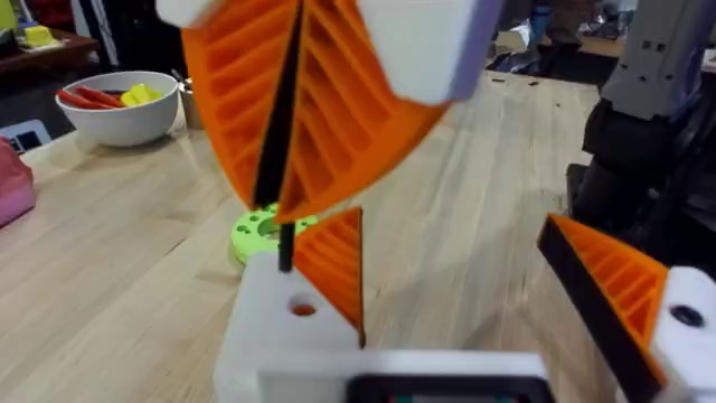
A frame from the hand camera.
In camera coordinates, the white holder at [274, 319] has a depth of 10.8 centimeters.
The scene depth at the point at [144, 258] is 40.1 centimeters.
The estimated depth of the point at [302, 275] from the camera is 12.0 centimeters.
Between the point at [322, 246] and the white holder at [274, 319], the distance is 3.4 centimeters.
The z-distance from the camera to the point at [322, 246] is 13.5 centimeters.
In this photo, of the point at [39, 321] and the point at [586, 212], the one closer to the camera is the point at [39, 321].
The distance from the camera to the point at [54, 149] is 56.9 centimeters.
The distance between the lens and the point at [549, 251] is 16.0 centimeters.
